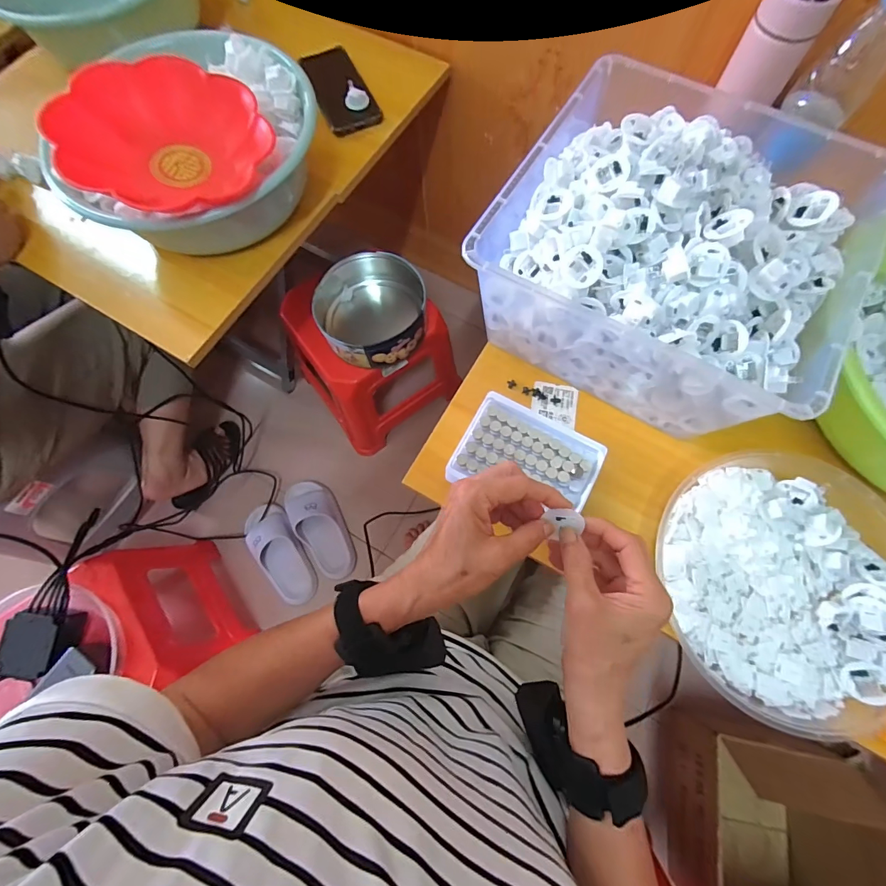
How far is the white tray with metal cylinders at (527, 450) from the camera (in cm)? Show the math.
Edge pixels: (463, 433), (589, 495)
Physical size ≈ 14.0 cm
Size in the image = √((589 - 463)² + (495 - 433)²) = 140 px
Focal length ≈ 410 px
Depth = focal length × physical size / size in the image = 410 × 14.0 / 140 = 41.0 cm
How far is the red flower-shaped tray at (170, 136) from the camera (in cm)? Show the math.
Edge pixels: (37, 129), (274, 130)
Physical size ≈ 25.8 cm
Size in the image = √((274 - 37)² + (130 - 129)²) = 237 px
Depth = focal length × physical size / size in the image = 410 × 25.8 / 237 = 44.6 cm
